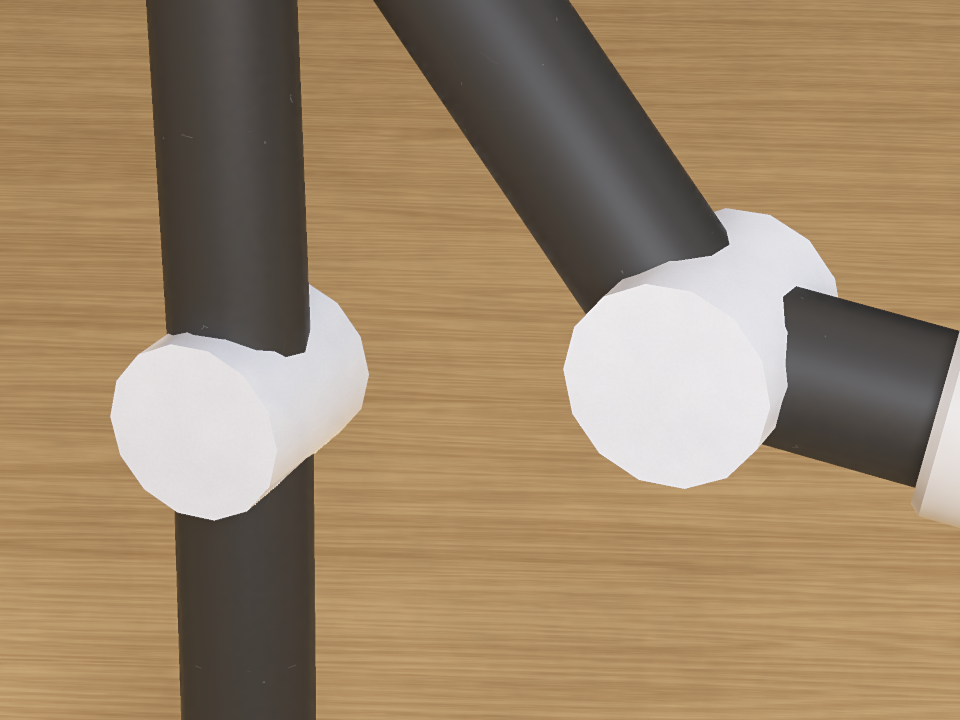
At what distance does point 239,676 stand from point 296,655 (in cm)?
2.1

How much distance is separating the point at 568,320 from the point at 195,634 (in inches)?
22.94

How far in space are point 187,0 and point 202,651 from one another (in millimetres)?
233

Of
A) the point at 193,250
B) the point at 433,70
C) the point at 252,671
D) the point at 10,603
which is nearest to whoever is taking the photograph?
the point at 433,70

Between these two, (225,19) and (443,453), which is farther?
(443,453)

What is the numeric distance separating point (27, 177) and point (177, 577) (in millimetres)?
782

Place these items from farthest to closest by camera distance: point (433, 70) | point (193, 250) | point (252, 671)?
point (252, 671)
point (193, 250)
point (433, 70)

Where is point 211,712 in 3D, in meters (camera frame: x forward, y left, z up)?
(0.964, 0.094, -0.123)

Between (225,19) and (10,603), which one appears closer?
(225,19)

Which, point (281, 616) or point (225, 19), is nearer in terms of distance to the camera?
point (225, 19)

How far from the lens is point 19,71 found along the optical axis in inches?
74.58

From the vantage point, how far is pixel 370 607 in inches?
47.57

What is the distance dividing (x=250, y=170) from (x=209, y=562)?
0.14m

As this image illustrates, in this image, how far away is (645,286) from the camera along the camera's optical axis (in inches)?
30.58

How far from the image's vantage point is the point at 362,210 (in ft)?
5.44

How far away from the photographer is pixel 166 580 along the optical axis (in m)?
1.23

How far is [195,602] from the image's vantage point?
3.118 ft

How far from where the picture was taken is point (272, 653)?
95.4cm

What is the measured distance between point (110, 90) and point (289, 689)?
961 millimetres

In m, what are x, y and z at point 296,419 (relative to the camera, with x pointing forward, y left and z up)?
(0.910, 0.060, -0.020)

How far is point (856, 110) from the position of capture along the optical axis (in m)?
1.85

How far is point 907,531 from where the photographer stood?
128.3cm

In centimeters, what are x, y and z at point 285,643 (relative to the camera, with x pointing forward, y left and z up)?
(95.6, 6.7, -9.8)
